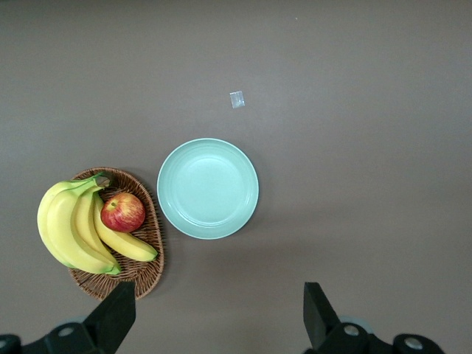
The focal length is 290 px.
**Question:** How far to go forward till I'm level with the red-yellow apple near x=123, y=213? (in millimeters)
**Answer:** 351 millimeters forward.

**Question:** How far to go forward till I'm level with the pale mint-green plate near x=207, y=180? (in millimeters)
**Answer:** 407 millimeters forward.

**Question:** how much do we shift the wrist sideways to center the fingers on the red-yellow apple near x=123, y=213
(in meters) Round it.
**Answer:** About 0.20 meters to the left.

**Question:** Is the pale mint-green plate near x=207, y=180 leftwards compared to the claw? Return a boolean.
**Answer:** true

